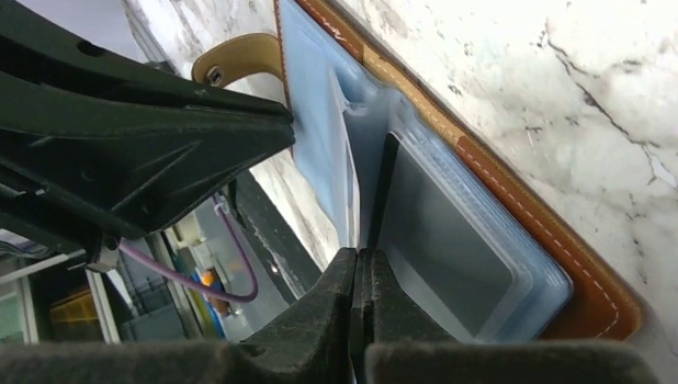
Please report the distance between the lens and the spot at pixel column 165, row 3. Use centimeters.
41.3
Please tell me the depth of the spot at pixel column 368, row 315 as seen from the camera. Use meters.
0.090
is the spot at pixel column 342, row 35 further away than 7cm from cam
yes
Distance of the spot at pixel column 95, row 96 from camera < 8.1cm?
no
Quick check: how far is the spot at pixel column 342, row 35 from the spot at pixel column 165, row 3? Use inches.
12.6
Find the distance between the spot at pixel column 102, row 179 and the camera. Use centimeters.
19.8
